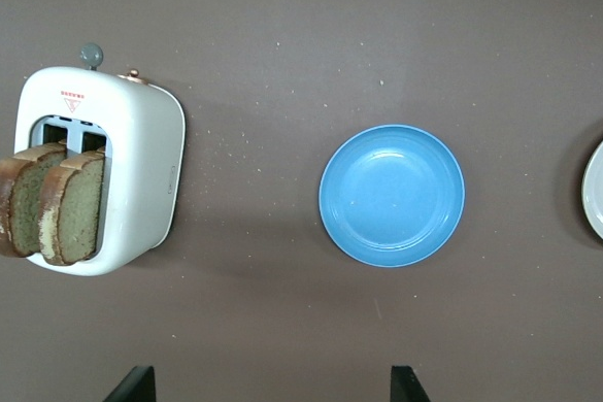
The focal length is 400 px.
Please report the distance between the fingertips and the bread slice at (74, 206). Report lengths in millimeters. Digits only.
306
